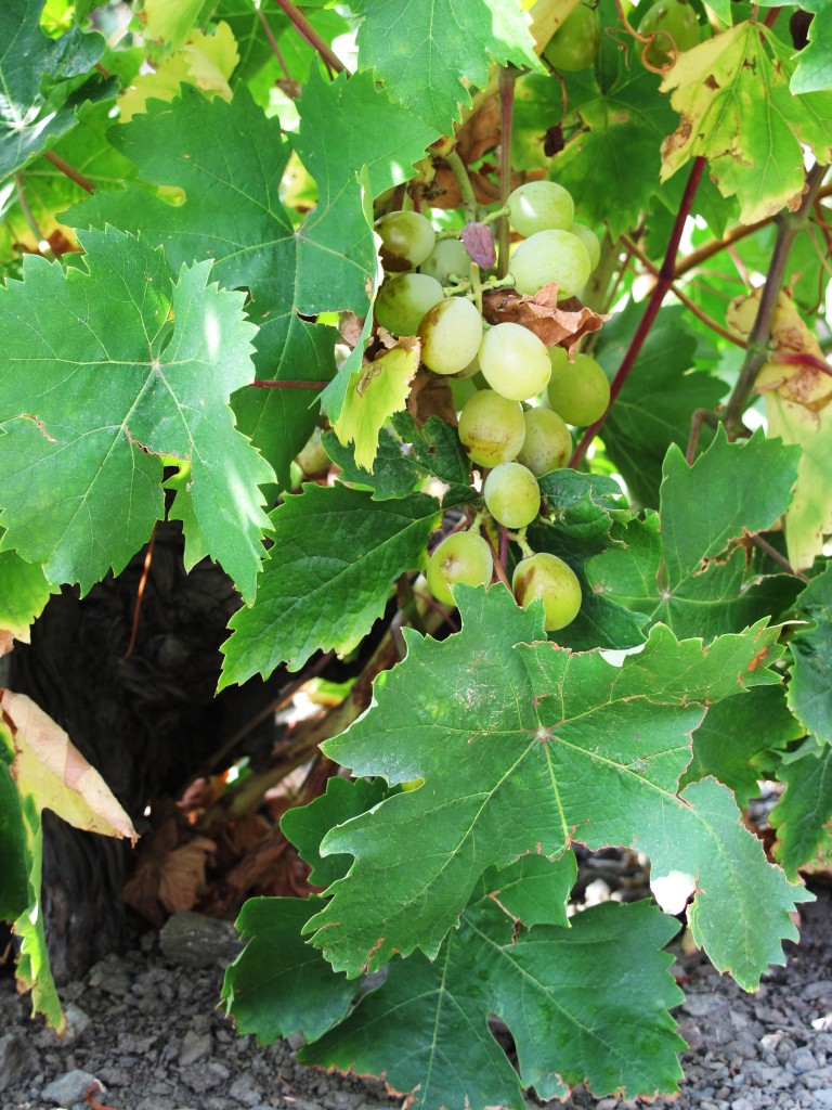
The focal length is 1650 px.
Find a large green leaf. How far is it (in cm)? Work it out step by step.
Pixel: (544, 783)
Opposite edges: (324, 839), (720, 786)
Apparent size = √((720 − 324)² + (839 − 786)²) = 400 px
True size ≈ 10.6 cm
Distance from the camera = focal length × true size ÷ apparent size = 1650 × 10.6 ÷ 400 = 43.7 cm
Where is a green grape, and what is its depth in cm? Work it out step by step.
Pixel: (550, 263)
Opposite edges: (509, 266), (588, 261)
Apparent size = √((588 − 509)² + (266 − 261)²) = 79 px
True size ≈ 2.1 cm
Distance from the camera = focal length × true size ÷ apparent size = 1650 × 2.1 ÷ 79 = 43.9 cm
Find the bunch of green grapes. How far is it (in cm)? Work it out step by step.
Pixel: (505, 381)
Opposite edges: (511, 194), (548, 628)
Apparent size = √((548 − 511)² + (628 − 194)²) = 436 px
True size ≈ 11.9 cm
Distance from the camera = focal length × true size ÷ apparent size = 1650 × 11.9 ÷ 436 = 45.0 cm
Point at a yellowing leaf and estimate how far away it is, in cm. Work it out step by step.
Pixel: (376, 400)
Opposite edges: (355, 460), (408, 339)
Apparent size = √((408 − 355)² + (460 − 339)²) = 132 px
True size ≈ 3.4 cm
Distance from the camera = focal length × true size ÷ apparent size = 1650 × 3.4 ÷ 132 = 42.5 cm
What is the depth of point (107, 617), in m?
0.607
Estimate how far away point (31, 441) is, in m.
0.424
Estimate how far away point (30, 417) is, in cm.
42.4
